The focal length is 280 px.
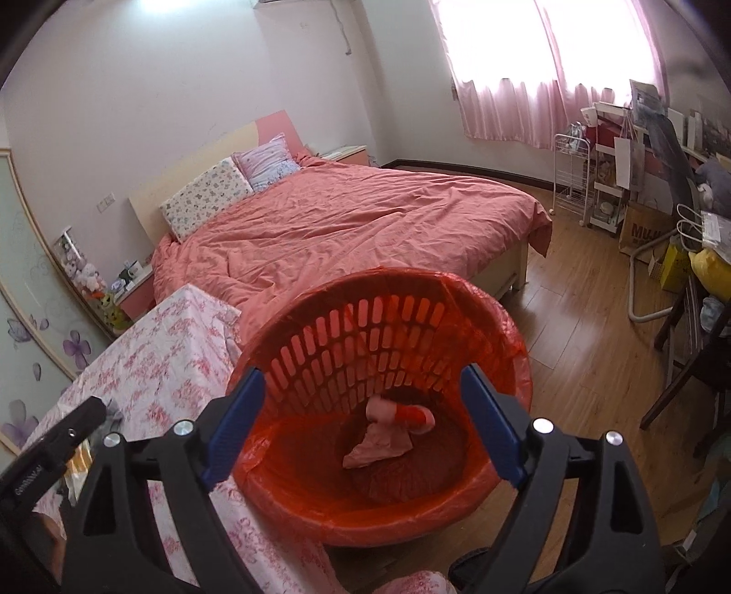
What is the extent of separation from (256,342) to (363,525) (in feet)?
0.712

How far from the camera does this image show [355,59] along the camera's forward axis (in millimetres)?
2135

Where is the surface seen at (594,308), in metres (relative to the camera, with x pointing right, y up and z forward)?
(1.054, -0.043, 0.961)

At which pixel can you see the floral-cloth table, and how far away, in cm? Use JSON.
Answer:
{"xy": [173, 347], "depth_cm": 32.2}

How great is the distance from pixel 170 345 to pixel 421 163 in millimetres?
2955

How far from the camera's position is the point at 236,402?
9.0cm

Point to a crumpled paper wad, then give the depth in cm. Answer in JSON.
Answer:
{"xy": [378, 448], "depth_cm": 37.6}

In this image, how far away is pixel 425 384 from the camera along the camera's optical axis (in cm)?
41.3

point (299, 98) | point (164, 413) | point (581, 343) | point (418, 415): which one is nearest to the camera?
point (164, 413)

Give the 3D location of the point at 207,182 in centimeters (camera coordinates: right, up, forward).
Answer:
(-115.6, 86.8, 172.3)

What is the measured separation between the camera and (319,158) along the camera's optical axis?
201.6cm

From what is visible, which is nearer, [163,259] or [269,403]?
[269,403]

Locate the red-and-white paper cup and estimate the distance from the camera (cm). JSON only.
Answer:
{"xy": [413, 416], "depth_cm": 37.7}

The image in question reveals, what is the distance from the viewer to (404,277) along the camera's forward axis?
1.009ft

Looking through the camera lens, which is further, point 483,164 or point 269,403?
point 483,164

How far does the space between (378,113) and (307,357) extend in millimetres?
3085

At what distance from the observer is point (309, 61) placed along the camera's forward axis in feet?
6.279

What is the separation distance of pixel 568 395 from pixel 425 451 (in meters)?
0.759

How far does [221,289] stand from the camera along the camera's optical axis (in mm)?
919

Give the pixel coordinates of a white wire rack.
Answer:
(570, 178)

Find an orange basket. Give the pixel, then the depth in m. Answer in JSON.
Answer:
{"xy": [346, 329], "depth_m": 0.362}

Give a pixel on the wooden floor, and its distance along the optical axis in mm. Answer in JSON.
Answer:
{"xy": [575, 329], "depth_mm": 933}

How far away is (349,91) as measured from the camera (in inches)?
90.33
